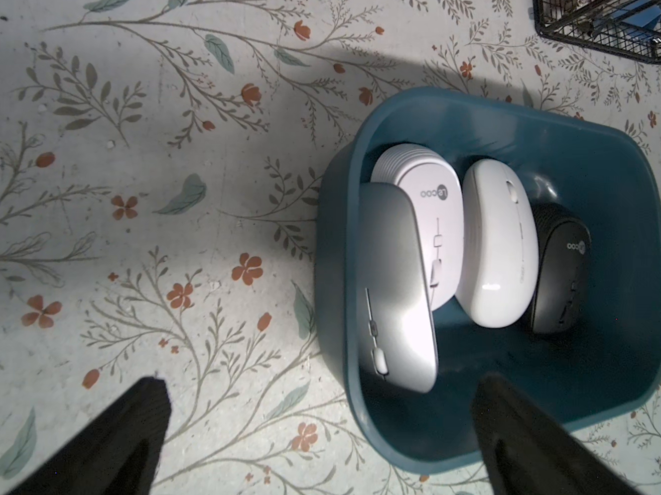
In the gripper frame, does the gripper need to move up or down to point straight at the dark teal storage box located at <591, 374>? down
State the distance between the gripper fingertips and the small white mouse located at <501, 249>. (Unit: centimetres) 16.8 cm
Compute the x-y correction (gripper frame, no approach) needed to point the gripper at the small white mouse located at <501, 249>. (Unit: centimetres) right by 11.8 cm and down by 3.4 cm
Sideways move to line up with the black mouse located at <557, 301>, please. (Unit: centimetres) right by 17.2 cm
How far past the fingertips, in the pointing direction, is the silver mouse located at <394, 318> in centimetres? 6.4 cm
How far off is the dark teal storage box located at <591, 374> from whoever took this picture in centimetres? 22.3 cm
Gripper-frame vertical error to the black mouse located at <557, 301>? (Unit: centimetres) down by 7.8 cm
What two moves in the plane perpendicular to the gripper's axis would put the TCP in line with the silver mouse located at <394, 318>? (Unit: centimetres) right by 4.0 cm and down by 3.7 cm
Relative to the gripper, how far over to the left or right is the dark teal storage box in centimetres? right by 18.3 cm
